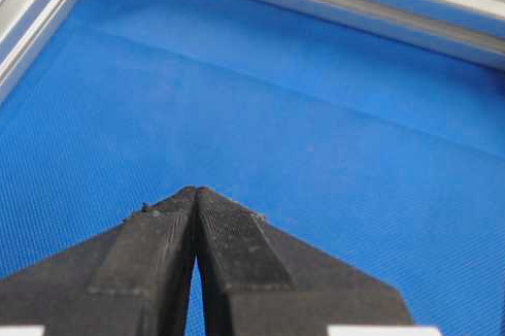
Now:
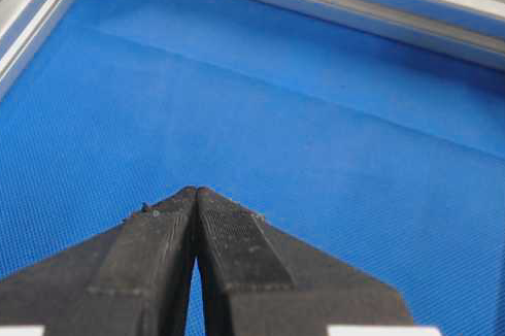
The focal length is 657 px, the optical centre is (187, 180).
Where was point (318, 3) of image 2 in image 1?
[322, 4]
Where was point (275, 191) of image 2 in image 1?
[279, 192]
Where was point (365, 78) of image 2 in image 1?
[369, 79]
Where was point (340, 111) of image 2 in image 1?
[344, 112]
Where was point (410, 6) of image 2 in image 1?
[415, 7]
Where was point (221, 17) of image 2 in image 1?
[224, 17]
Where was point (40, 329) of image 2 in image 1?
on the gripper
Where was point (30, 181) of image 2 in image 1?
[33, 182]
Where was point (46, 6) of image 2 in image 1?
[50, 7]
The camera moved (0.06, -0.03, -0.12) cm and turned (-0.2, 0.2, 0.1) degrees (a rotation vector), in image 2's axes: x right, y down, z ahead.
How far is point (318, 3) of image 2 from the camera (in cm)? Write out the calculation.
In image 1: (322, 4)
Lens distortion: small
Corrected for the turn = (322, 4) rotated by (0.2, -0.2, -0.1) degrees = (319, 1)
Shift in y = 1 - 3 = -2 px, too small to triangulate
Estimated depth ≈ 31.0 cm
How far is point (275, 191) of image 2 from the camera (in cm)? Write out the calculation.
In image 1: (279, 192)
Lens distortion: small
Corrected for the turn = (279, 192) rotated by (0.2, -0.2, -0.1) degrees = (277, 190)
Shift in x = 277 - 275 = 2 px, too small to triangulate
Estimated depth ≈ 25.6 cm
